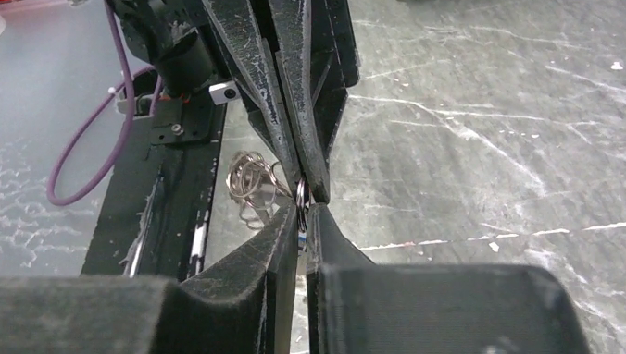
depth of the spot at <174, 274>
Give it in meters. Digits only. 0.37
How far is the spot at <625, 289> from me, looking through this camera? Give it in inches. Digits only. 12
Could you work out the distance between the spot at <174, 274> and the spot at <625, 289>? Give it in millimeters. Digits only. 367
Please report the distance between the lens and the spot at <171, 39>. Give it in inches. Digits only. 16
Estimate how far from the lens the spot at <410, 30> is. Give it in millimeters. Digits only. 501
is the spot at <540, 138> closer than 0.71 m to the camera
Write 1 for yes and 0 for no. 1
